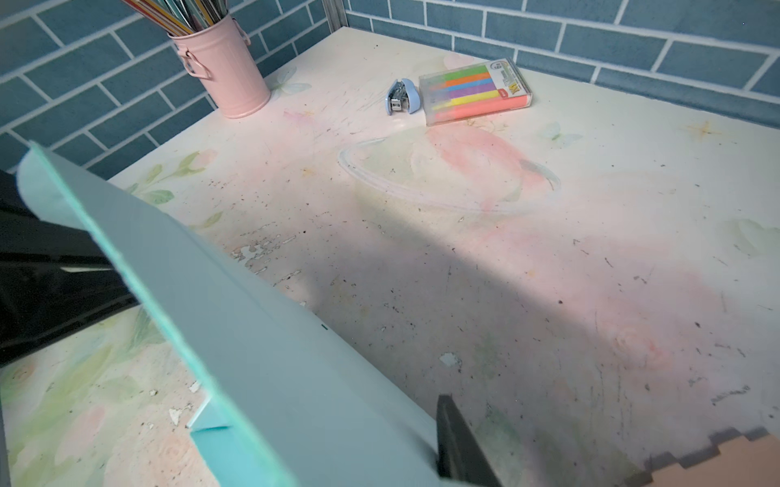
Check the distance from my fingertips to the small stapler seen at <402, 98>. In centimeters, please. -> Roughly 40.3 centimeters.
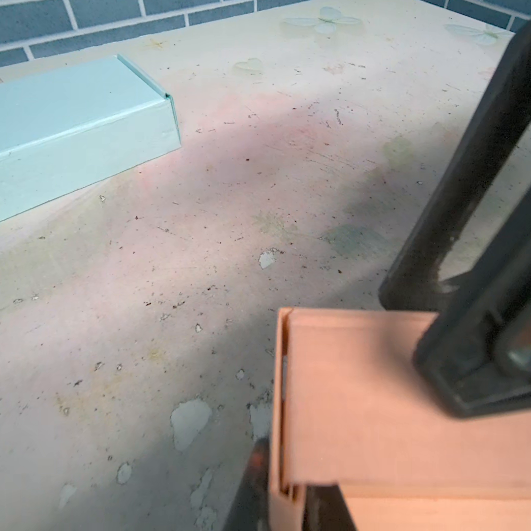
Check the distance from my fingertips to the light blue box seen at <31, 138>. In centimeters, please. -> Roughly 25.6 centimeters.
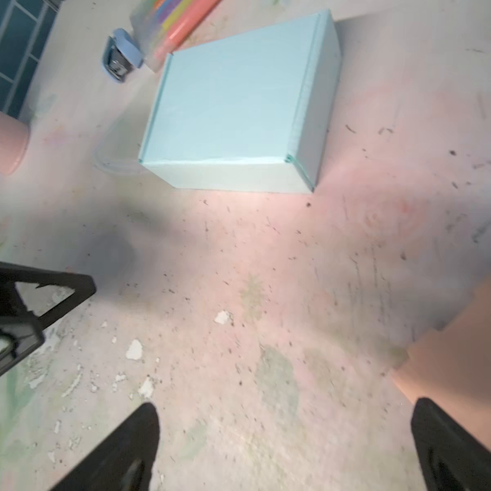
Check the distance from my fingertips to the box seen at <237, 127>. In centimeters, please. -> Roughly 17.6 centimeters.
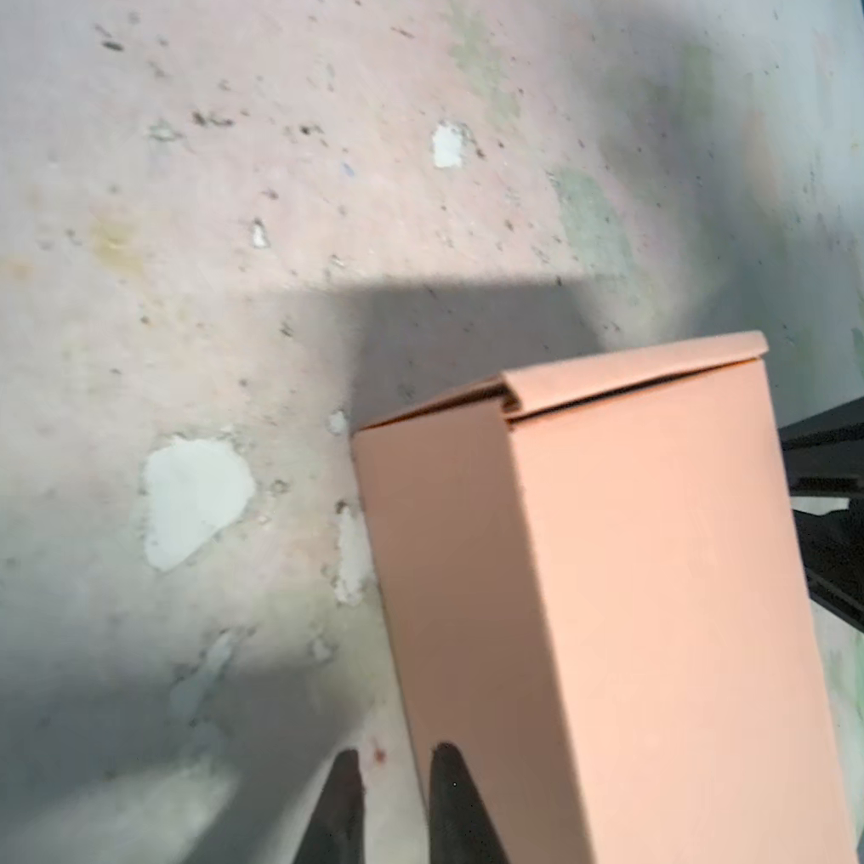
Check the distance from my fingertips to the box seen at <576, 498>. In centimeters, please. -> Roughly 5.2 centimeters.
